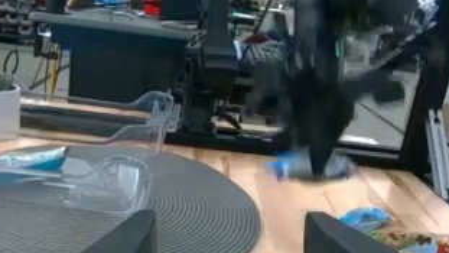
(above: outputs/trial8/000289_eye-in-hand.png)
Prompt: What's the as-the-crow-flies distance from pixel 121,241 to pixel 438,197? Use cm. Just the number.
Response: 60.1

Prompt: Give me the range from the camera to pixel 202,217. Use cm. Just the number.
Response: 47.8

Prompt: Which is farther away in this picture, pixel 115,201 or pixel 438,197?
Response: pixel 438,197

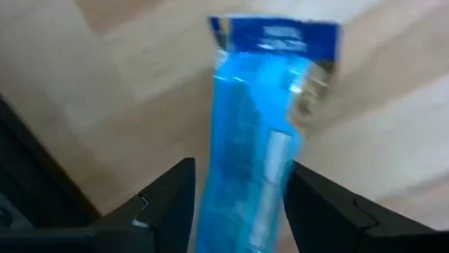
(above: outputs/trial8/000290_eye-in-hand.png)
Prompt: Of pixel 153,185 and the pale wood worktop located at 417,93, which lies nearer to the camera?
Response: pixel 153,185

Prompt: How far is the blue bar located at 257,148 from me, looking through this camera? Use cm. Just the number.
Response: 9.2

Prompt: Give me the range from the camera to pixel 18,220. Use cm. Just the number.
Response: 9.4

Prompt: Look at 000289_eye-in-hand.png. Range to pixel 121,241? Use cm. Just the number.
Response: 8.5

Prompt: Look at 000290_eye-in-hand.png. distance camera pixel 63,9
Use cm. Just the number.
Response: 9.0

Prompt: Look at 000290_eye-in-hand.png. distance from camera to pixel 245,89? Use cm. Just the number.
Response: 8.4

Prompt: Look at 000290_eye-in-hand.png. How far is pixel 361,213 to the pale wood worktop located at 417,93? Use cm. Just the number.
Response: 7.0

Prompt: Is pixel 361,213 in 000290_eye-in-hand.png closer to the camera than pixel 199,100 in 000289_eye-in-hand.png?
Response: yes

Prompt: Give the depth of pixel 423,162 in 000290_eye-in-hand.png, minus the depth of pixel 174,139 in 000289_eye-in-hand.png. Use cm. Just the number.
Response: -57.1

